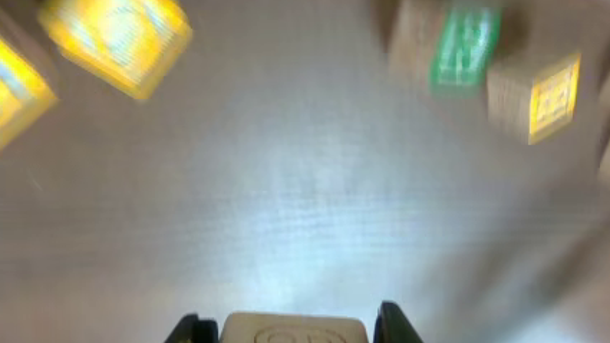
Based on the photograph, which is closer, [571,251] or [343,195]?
[343,195]

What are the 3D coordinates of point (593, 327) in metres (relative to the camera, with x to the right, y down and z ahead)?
(0.325, 0.177, 0.539)

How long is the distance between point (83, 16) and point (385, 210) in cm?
19.9

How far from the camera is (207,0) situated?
175 mm

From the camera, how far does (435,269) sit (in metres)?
0.339

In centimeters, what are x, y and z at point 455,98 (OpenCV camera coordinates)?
(8.2, -4.0, 26.0)

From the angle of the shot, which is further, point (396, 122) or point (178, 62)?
point (396, 122)

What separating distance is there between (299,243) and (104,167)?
0.117 metres

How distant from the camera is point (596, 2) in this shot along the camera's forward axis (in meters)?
0.270

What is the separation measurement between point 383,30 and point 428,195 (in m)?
0.117

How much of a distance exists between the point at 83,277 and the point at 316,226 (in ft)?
0.402

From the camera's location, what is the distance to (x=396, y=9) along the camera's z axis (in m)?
0.213

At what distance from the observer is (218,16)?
18.0 centimetres

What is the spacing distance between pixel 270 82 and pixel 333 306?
0.557 ft

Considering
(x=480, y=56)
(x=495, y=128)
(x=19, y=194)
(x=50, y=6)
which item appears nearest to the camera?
(x=50, y=6)

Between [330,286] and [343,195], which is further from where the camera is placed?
[330,286]

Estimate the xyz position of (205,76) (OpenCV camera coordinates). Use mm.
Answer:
(-41, -39, 190)

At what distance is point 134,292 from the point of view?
23.1 cm

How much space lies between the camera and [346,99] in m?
0.227

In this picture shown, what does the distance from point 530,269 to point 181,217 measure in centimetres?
31.3

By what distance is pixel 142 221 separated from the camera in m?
0.212

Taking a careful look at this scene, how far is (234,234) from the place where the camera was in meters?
0.240

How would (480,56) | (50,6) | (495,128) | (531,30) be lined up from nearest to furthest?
1. (50,6)
2. (480,56)
3. (531,30)
4. (495,128)
